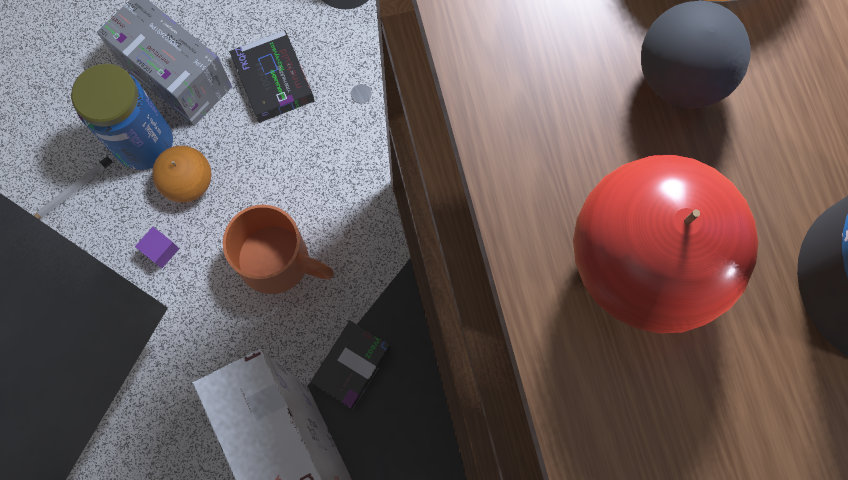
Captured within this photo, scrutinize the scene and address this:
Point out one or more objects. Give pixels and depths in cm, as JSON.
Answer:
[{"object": "cube", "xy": [157, 247], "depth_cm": 93.4}, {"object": "box", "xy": [166, 59], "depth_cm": 93.5}]

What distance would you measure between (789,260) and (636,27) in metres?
0.12

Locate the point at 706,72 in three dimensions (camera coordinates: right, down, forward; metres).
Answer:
(0.111, -0.066, 0.349)

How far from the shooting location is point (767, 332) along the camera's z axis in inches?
14.18

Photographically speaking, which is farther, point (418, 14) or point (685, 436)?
point (418, 14)

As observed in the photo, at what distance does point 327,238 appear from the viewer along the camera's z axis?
967 millimetres

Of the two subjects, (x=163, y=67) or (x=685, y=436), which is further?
(x=163, y=67)

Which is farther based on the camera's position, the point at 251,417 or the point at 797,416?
the point at 251,417

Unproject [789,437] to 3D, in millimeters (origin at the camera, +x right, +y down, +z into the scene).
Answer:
(144, 78, 350)

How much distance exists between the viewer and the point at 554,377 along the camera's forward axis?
35.5 centimetres

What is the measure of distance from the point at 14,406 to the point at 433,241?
0.35m

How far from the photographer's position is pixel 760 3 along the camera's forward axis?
399 millimetres

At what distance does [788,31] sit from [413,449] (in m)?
0.62

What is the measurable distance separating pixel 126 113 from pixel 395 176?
0.894 ft

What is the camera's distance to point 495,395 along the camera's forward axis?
539mm

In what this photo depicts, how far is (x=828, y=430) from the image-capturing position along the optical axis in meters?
0.35

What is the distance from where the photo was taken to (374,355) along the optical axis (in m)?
0.91

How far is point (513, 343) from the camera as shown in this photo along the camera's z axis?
35.8cm
